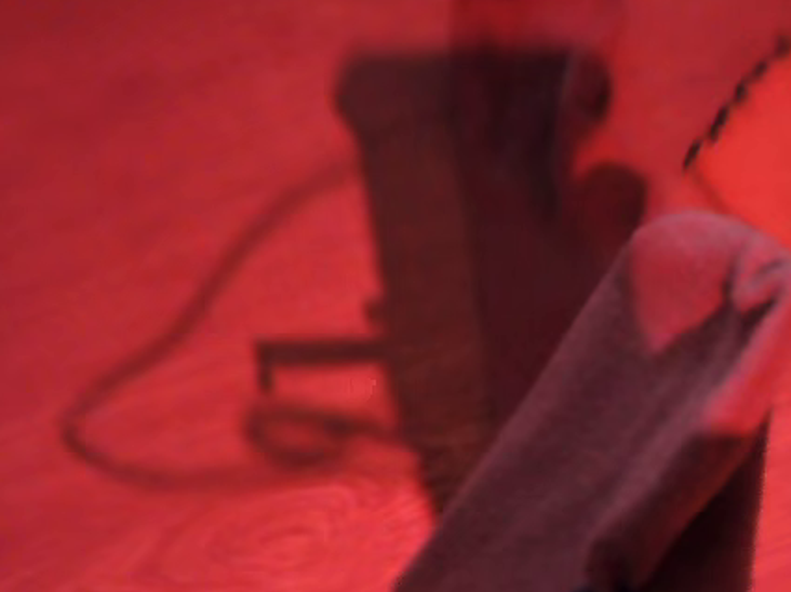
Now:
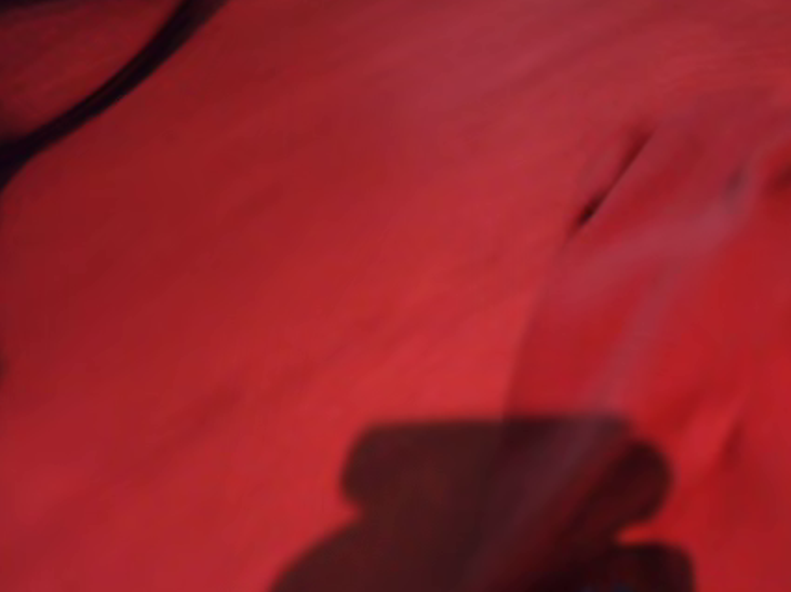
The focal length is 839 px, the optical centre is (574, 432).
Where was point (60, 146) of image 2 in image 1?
out of view
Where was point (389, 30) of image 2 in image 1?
out of view
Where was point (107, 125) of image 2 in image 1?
out of view
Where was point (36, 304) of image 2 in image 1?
out of view
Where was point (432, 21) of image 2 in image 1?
out of view
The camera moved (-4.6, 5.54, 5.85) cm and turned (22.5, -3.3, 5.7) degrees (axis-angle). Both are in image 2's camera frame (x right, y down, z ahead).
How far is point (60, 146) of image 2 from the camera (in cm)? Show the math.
Match in image 1: out of view, so can't triangulate
Depth by eye: about 28.8 cm
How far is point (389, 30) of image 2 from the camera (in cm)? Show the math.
Match in image 1: out of view, so can't triangulate
Depth by eye: about 30.0 cm
